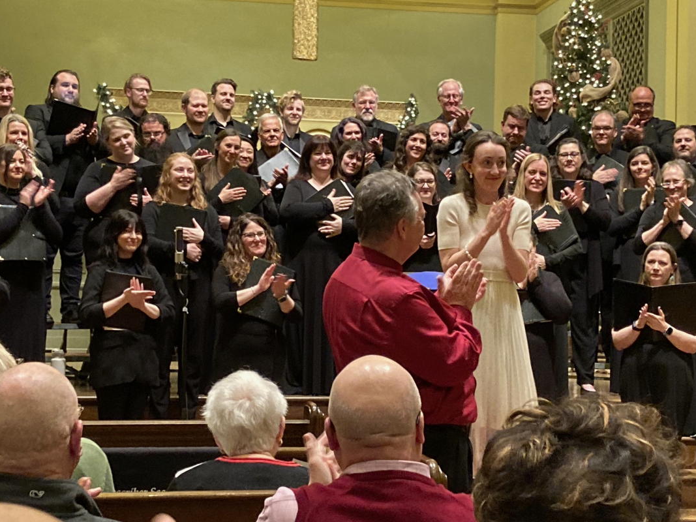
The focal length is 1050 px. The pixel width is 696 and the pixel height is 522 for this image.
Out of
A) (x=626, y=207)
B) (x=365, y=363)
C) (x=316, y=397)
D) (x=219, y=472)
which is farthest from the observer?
(x=626, y=207)

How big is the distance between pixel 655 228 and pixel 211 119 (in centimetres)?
348

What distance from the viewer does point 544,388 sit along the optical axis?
5.48m

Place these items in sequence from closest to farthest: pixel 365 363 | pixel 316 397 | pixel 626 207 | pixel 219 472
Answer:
pixel 365 363 → pixel 219 472 → pixel 316 397 → pixel 626 207

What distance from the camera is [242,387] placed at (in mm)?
2994

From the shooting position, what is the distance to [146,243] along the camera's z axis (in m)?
5.66

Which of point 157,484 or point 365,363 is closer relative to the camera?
point 365,363

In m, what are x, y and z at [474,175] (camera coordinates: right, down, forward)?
(0.43, -0.29, 3.60)

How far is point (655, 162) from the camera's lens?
702 cm

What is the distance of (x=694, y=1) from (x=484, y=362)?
27.6ft

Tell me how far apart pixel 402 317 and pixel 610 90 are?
7802 mm

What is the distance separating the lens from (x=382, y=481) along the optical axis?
1.97m

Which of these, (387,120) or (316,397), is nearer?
(316,397)

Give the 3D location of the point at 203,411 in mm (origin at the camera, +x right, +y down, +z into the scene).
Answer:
(-456, 473, 3301)

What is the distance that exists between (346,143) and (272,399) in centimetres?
380

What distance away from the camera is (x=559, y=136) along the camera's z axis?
766cm

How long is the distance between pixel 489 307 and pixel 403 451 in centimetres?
167

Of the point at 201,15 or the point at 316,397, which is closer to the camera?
the point at 316,397

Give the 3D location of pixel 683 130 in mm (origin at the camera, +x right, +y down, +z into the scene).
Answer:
(2350, -912, 7347)

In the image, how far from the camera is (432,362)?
283 centimetres

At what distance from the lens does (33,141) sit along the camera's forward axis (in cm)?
631

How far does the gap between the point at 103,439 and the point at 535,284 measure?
2536 mm

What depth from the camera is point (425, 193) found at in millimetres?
6223
